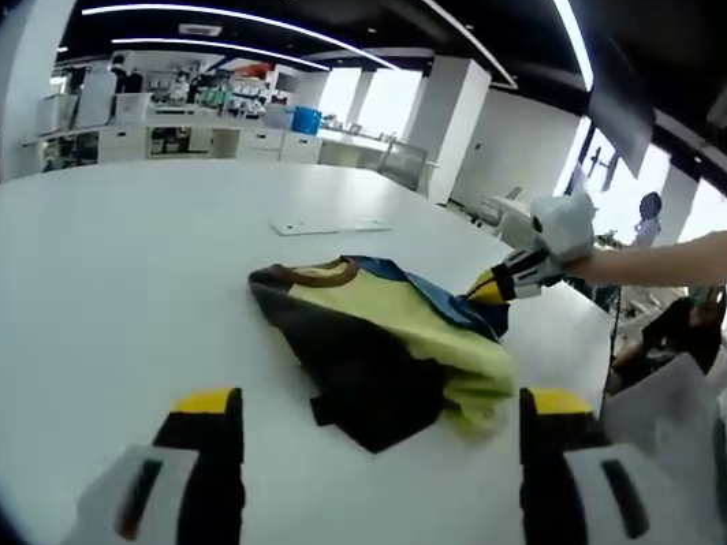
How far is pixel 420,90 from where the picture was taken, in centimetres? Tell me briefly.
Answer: Maybe 491.9 centimeters.
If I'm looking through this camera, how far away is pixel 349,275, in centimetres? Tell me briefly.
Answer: Somewhere near 43.0 centimeters.
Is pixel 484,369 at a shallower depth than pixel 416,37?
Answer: yes
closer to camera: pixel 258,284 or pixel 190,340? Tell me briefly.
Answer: Going with pixel 190,340.
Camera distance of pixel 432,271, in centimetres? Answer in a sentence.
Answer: It's 54.7 centimeters away.
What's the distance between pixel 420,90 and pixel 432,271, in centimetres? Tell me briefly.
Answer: Just about 579.4 centimeters.
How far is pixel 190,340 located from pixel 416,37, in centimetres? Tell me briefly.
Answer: Best guess: 534.9 centimeters.
